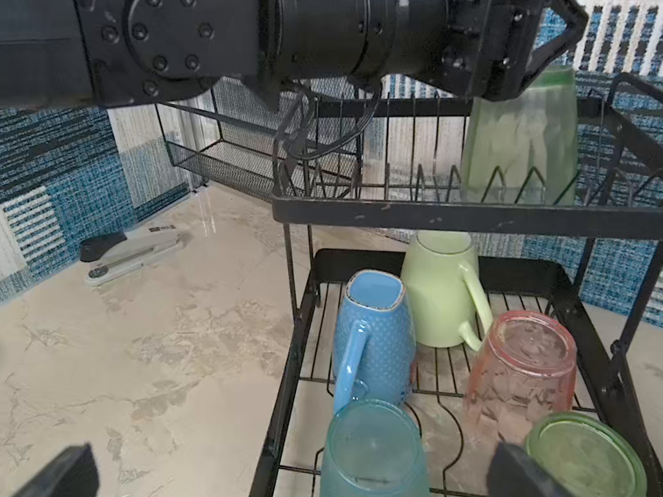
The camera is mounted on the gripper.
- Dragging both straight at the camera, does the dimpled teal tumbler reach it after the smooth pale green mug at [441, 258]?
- No.
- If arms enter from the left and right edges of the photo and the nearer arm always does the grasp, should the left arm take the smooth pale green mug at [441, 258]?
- No.
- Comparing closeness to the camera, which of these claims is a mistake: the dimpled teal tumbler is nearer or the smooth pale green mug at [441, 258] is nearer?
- The smooth pale green mug is nearer.
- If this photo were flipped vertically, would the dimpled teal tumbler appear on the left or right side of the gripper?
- Right.
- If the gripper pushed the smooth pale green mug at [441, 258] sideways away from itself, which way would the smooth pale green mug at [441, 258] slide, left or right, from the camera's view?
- Right.
